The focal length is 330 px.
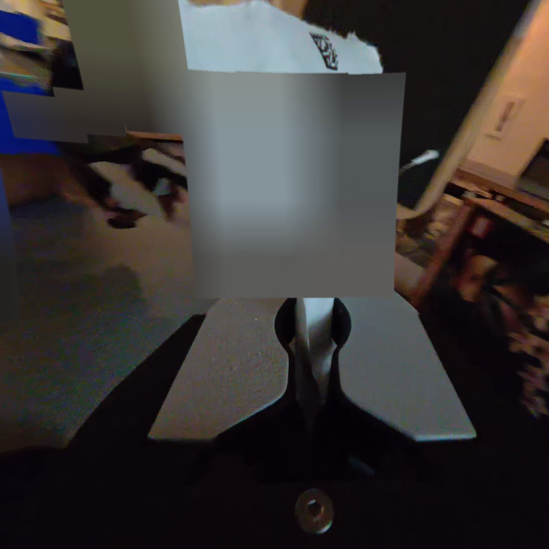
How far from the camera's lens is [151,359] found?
8.4 cm

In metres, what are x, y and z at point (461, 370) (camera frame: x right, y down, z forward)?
(0.045, 0.023, 0.071)

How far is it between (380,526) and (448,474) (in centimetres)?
1.7

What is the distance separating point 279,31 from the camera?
90mm

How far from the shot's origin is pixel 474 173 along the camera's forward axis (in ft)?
4.809

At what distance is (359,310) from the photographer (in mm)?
93

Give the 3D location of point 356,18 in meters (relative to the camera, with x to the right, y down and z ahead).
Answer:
(0.110, -0.322, 0.415)

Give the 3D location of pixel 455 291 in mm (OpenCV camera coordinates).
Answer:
(249, 24, 411)

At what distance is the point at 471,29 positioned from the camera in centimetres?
33.3

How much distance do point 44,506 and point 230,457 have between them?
0.030m

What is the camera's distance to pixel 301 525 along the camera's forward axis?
4.7 centimetres

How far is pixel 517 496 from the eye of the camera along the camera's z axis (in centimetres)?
4.8

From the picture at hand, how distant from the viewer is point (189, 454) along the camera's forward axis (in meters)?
0.062

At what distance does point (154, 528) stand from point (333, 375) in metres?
0.042

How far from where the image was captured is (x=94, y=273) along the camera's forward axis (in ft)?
1.391

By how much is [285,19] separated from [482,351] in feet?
1.360
